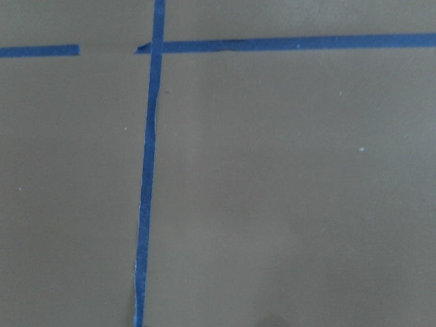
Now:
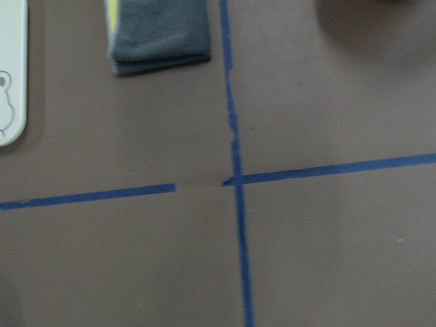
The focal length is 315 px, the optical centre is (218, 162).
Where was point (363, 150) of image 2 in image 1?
out of view
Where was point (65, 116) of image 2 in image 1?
out of view
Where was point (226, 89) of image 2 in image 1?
out of view
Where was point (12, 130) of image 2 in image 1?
out of view
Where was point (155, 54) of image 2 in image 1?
out of view
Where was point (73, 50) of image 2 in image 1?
out of view
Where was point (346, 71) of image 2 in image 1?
out of view
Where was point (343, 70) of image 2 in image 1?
out of view
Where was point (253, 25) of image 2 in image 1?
out of view
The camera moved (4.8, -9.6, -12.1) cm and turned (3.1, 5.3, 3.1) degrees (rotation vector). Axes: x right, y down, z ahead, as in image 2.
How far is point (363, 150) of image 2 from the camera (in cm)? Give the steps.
In image 1: out of view, so can't triangulate
Depth by eye ≈ 35.3 cm
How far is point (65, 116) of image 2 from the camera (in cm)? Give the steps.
In image 1: out of view, so can't triangulate
Depth by eye ≈ 39.4 cm
